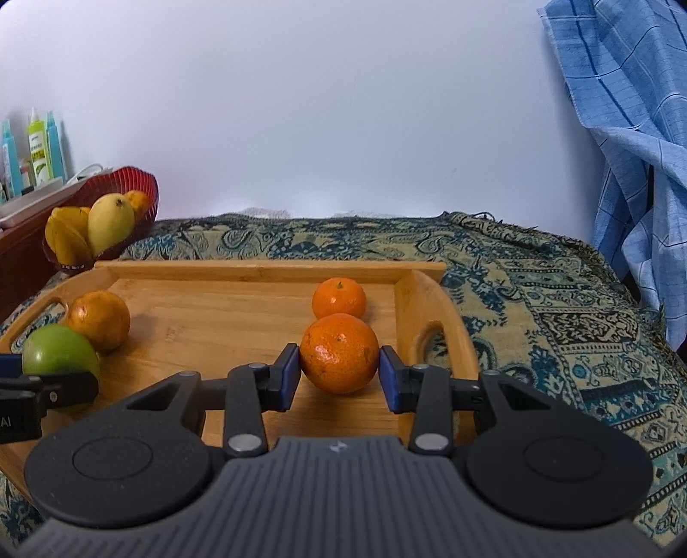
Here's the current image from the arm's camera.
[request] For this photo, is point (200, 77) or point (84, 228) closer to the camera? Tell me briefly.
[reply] Of point (84, 228) and point (200, 77), the one nearer the lens is point (84, 228).
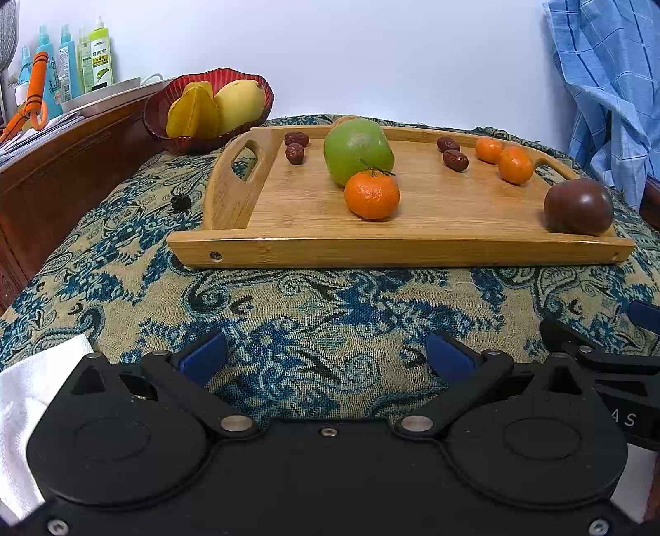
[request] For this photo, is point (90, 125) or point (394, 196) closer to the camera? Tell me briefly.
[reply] Of point (394, 196) and point (90, 125), the one nearer the lens is point (394, 196).
